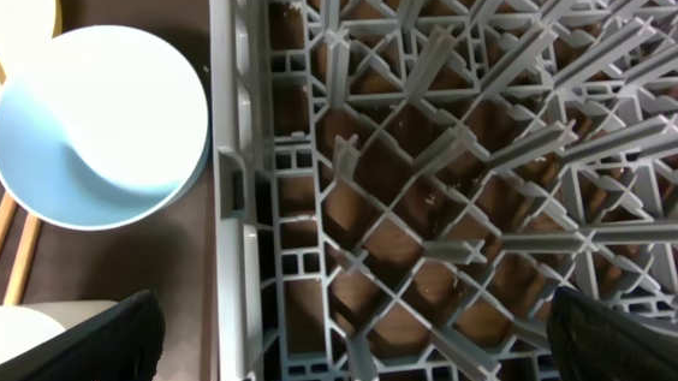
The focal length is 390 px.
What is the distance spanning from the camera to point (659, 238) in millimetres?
201

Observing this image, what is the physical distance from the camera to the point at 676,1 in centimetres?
29.0

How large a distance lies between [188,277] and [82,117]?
129 millimetres

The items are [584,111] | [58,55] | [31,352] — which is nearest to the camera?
[31,352]

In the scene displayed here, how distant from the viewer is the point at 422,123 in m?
0.28

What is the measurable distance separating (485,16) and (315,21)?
121 mm

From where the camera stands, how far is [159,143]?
0.880 ft

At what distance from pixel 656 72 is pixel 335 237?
0.25 metres

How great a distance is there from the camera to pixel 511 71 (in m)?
0.24

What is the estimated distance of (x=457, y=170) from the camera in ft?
0.90

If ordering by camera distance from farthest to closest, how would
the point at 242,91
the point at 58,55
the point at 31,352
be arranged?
the point at 58,55 → the point at 242,91 → the point at 31,352

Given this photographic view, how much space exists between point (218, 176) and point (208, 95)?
12.0 centimetres

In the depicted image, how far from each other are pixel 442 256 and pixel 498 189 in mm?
73

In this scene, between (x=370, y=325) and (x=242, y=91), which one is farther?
(x=370, y=325)

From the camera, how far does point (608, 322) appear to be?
0.07 metres

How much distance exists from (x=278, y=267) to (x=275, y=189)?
0.167 feet

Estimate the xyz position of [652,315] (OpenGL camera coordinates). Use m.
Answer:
(0.207, -0.083, -0.253)

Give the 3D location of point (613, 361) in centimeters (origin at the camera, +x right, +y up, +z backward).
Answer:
(5.2, -3.2, -7.3)

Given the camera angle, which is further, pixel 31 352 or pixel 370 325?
pixel 370 325

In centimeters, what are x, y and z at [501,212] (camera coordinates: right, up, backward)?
(11.4, -1.5, -27.1)

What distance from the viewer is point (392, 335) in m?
0.26

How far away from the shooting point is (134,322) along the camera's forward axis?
0.09m

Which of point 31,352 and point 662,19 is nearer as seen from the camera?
point 31,352
